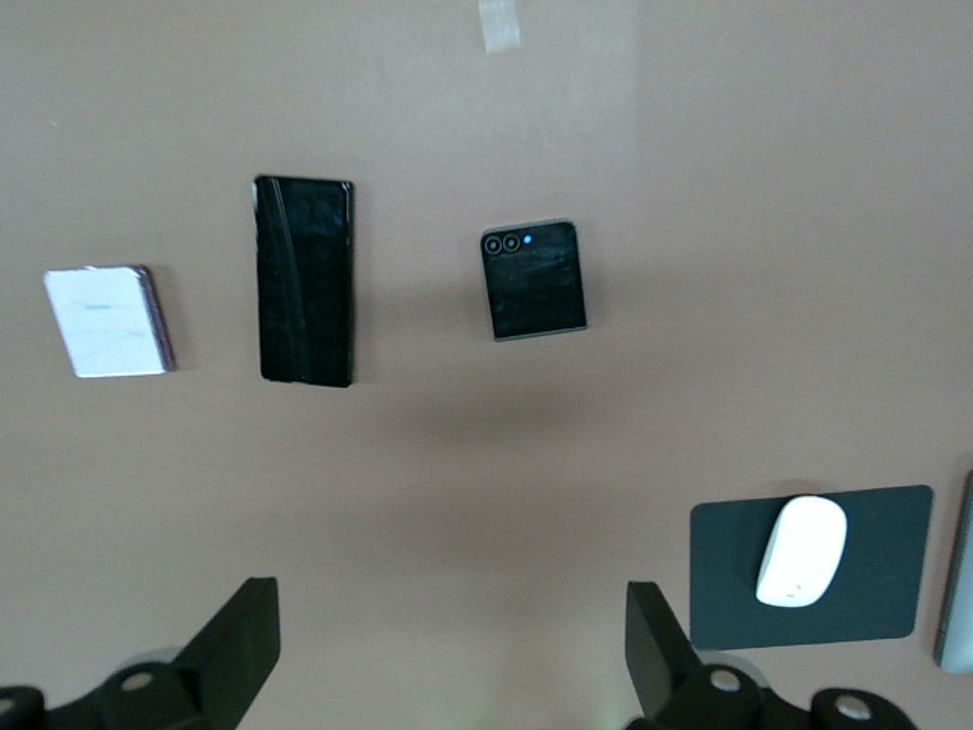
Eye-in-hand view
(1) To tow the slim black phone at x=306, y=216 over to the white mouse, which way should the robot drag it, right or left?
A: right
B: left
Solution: A
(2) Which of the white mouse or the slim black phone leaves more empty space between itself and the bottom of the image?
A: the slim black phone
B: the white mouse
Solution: A
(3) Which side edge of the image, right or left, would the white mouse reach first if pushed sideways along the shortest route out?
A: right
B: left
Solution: A
